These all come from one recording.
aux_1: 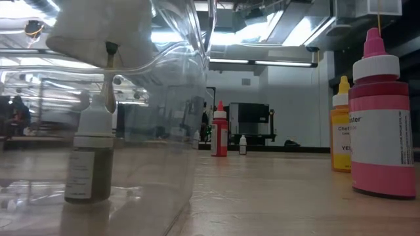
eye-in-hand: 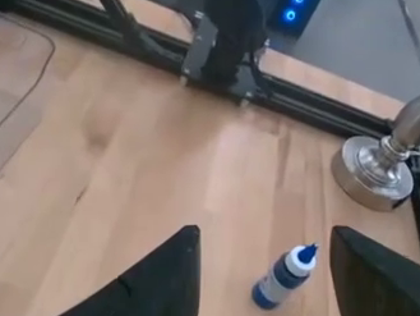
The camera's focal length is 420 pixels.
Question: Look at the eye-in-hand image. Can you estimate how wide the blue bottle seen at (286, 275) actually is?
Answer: Approximately 3.3 cm

